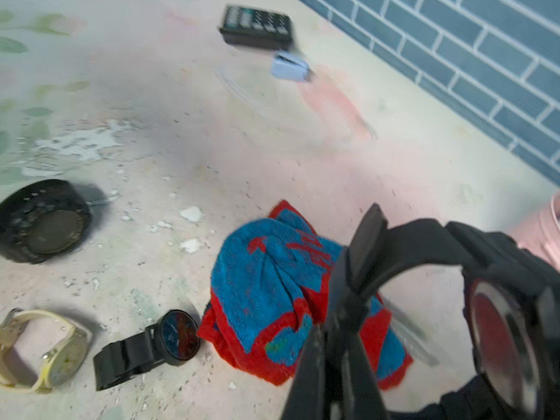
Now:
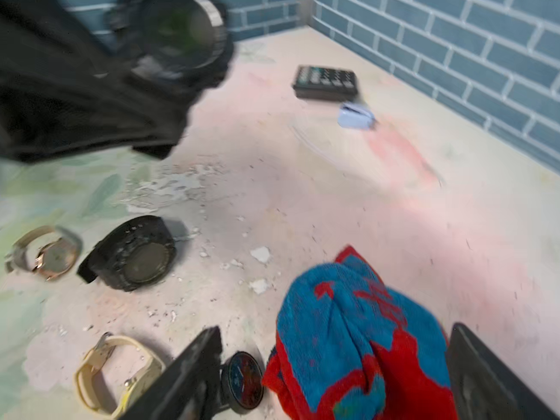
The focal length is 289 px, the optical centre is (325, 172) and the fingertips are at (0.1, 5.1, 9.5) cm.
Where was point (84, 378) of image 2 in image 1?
out of view
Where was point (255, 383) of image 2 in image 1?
[191, 336]
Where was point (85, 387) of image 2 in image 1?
out of view
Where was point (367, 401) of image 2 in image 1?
[295, 337]
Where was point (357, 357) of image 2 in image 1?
[289, 301]
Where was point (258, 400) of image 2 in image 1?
[194, 351]
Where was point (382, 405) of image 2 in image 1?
[308, 338]
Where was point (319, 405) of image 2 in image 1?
[253, 346]
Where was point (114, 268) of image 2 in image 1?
[12, 241]
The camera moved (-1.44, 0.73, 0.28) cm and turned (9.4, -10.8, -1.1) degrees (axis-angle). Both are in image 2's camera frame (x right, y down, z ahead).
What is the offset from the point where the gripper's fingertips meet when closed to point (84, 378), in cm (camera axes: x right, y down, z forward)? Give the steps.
In image 1: out of view, so can't triangulate
Depth by eye ≈ 22.8 cm
Right of the camera ≈ -19.2 cm
Down from the camera ≈ 15.2 cm
From the fingertips = (right, down, depth) - fingertips = (-19.2, 15.2, 22.8) - (0.1, 5.1, 9.5) = (-19.3, 10.1, 13.3) cm
Is that point where the fingertips would close? no
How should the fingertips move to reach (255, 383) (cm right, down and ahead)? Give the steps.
In image 1: (191, 336)
Lens distortion: small
Without the rotation = (191, 336) rotated by (-9.4, 10.8, 1.1) degrees = (238, 388)
Shift in x = 238 - 255 = -17 px
Pixels from centre = 238 - 325 = -87 px
Depth = (focal length × move right - pixels from centre × move ahead) / shift = (289 × (-1.44) - (-87) × 0.28) / (-17) = (-416.16 - (-24.36)) / (-17) = -391.8 / (-17) = 23.0 cm
Right of the camera ≈ -5.7 cm
Down from the camera ≈ 15.7 cm
From the fingertips = (right, down, depth) - fingertips = (-5.7, 15.7, 23.0) - (0.1, 5.1, 9.5) = (-5.8, 10.6, 13.5) cm
Is that point where the fingertips would close? no
